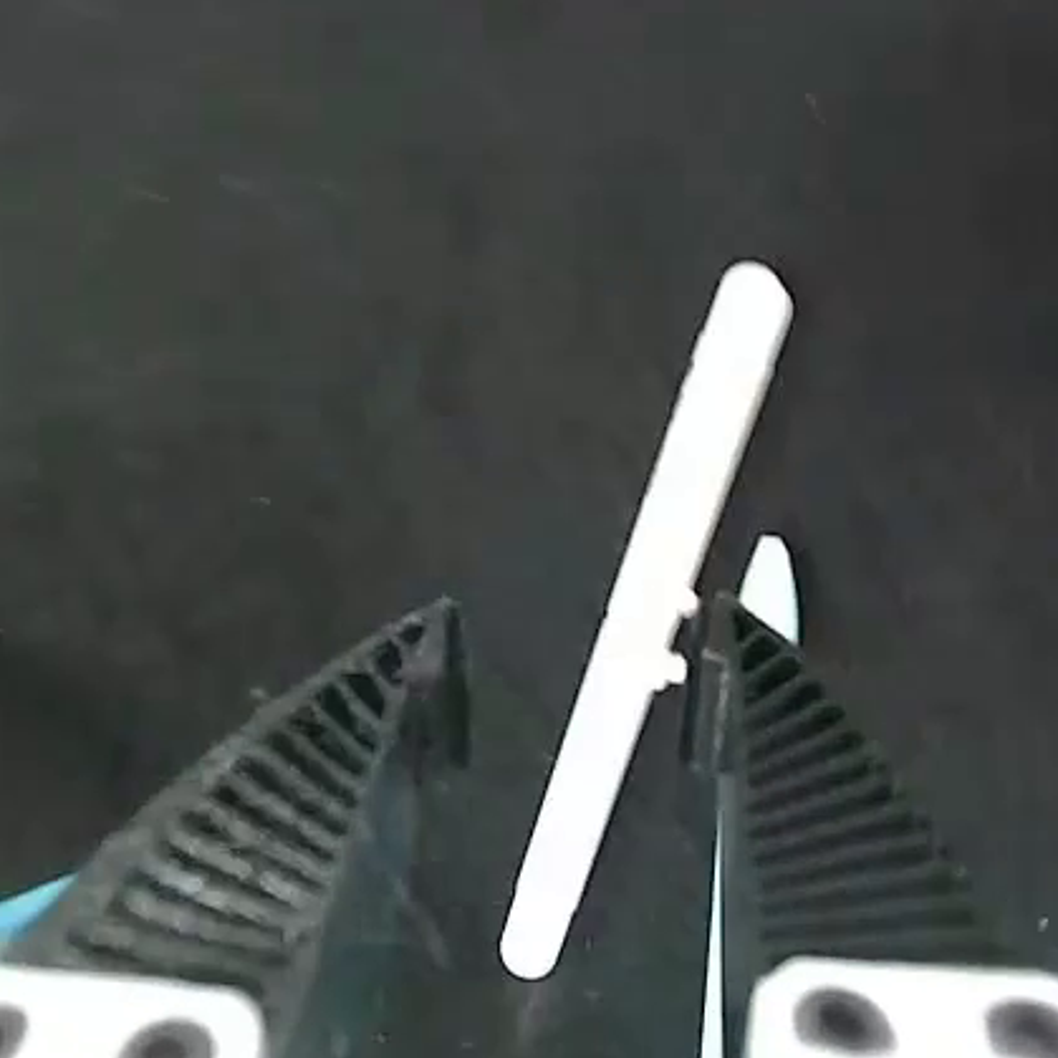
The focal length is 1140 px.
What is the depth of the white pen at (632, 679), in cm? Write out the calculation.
True span ≈ 15.1 cm
Opposite edges: (533, 978), (769, 269)
Apparent span = √((769 − 533)² + (978 − 269)²) = 747 px
Distance = focal length × true span ÷ apparent span = 1140 × 15.1 ÷ 747 = 23.0 cm
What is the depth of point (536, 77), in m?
0.241
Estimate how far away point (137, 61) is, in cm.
26.6
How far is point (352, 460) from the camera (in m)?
0.250
